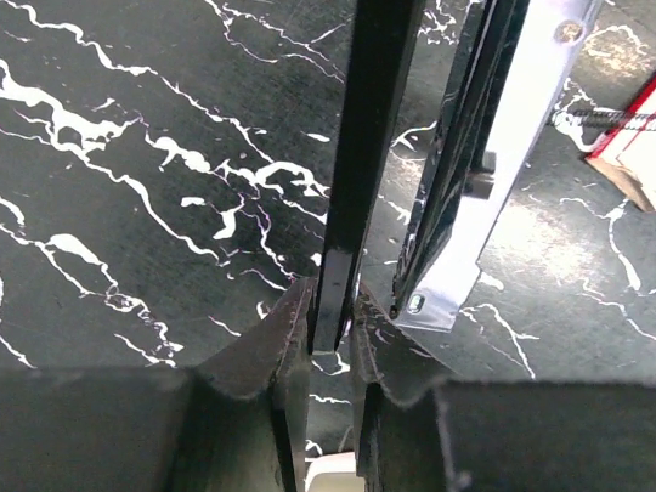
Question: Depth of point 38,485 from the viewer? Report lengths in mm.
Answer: 30 mm

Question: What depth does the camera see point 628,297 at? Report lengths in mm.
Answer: 233 mm

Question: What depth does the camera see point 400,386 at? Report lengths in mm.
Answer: 72 mm

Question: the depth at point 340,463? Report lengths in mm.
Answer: 233 mm

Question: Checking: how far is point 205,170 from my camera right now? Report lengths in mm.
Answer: 231 mm

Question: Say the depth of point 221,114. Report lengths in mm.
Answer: 228 mm

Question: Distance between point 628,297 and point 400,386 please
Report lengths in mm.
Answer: 213 mm

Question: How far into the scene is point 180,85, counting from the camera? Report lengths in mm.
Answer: 228 mm

